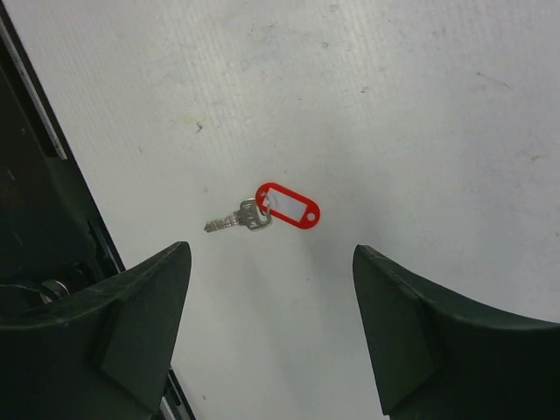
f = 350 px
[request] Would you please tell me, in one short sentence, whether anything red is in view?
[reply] Yes, there is something red in view.
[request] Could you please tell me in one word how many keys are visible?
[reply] One
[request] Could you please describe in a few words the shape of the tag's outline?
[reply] Elongated with rounded ends
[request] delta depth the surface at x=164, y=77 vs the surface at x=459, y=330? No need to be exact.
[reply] approximately 18 cm
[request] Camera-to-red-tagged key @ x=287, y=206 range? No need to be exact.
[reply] approximately 25 cm
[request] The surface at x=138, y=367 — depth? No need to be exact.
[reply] approximately 9 cm
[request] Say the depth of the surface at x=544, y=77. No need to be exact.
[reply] approximately 20 cm
